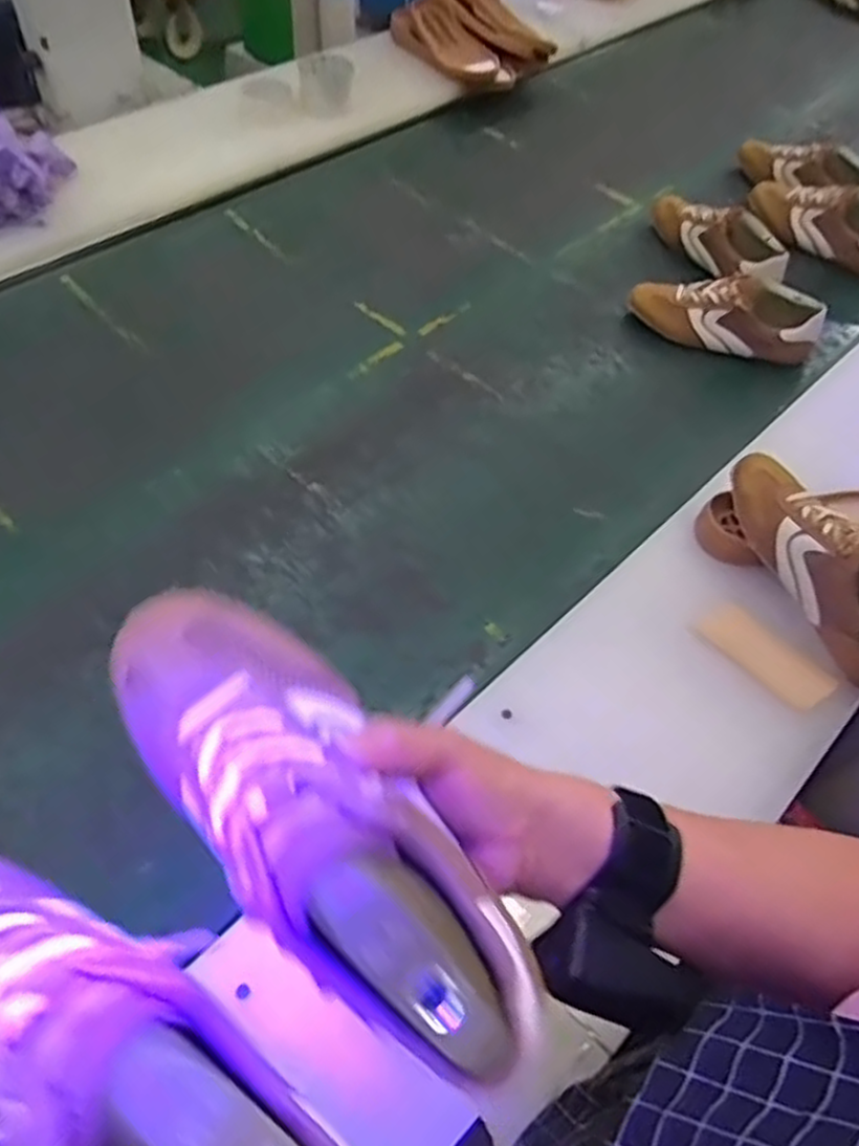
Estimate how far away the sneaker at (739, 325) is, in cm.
105.6
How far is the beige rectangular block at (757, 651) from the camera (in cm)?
70.3
